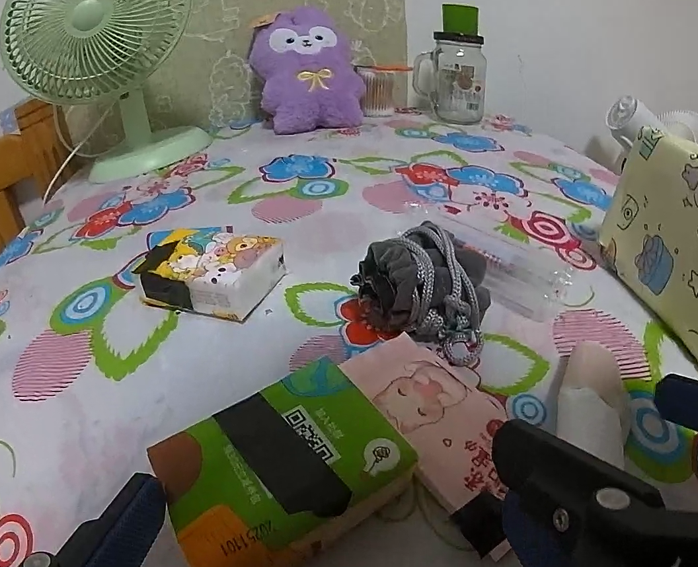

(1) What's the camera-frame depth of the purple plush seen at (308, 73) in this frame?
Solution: 481 mm.
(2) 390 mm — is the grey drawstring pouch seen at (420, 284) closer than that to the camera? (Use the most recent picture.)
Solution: Yes
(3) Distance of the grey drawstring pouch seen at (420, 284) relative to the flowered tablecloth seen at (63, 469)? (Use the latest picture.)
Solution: ~169 mm
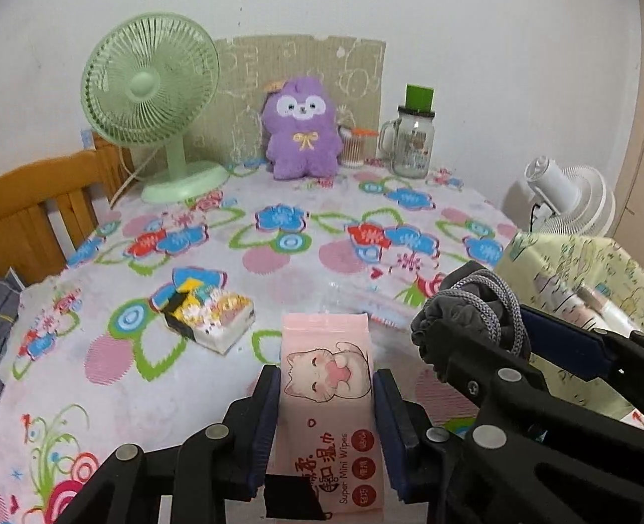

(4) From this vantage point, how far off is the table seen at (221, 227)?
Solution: It's 398 mm away.
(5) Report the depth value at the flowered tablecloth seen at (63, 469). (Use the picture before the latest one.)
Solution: That's 123 mm.
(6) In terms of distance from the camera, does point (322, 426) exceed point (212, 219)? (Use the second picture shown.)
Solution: No
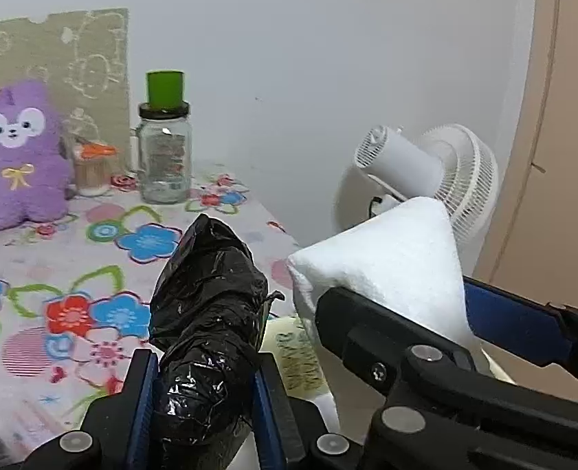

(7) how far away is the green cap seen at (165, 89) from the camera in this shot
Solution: 523 mm, roughly.
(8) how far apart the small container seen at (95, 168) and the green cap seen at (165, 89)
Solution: Around 163 mm.
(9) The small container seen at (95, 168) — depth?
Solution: It's about 573 mm away.
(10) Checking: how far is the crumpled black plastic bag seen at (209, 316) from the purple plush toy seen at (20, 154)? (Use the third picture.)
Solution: Close to 504 mm.
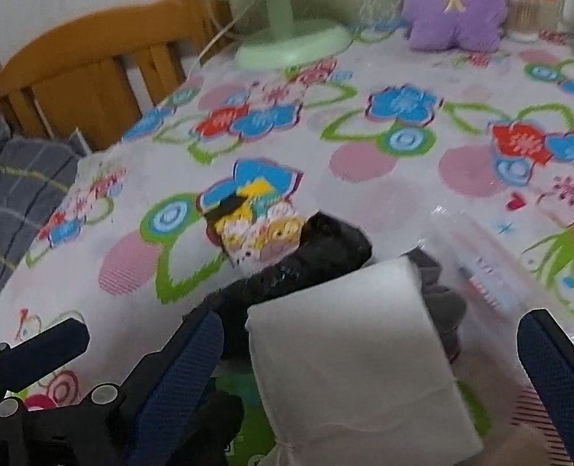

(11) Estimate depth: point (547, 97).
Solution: It's 307 mm away.
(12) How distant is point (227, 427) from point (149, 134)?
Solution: Roughly 371 mm in a straight line.
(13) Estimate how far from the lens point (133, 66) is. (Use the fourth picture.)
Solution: Estimated at 754 mm.
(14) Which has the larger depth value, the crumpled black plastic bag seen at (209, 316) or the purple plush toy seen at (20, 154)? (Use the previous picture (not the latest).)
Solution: That would be the purple plush toy.
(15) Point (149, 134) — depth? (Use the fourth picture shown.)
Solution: Looks like 418 mm.
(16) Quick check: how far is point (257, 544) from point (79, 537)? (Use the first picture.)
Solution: Looks like 46 mm.
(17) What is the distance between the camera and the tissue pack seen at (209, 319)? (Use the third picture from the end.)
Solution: Roughly 229 mm.
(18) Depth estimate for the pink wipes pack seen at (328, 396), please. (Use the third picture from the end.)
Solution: Maybe 110 mm.
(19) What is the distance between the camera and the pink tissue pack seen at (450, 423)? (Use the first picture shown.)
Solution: Around 132 mm.
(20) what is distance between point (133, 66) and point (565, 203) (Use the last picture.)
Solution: I'd say 833 mm.
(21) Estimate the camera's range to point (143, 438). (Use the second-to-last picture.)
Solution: That's 81 mm.
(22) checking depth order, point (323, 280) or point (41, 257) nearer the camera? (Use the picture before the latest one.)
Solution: Point (323, 280) sits closer.
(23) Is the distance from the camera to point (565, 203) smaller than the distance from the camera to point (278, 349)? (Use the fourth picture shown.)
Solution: No
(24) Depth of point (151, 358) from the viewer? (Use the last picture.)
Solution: Roughly 93 mm.
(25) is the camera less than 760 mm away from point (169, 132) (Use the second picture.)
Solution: Yes
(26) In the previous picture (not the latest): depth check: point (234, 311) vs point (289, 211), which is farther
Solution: Point (289, 211) is the more distant one.
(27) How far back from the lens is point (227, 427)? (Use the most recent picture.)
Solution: I'd estimate 121 mm.
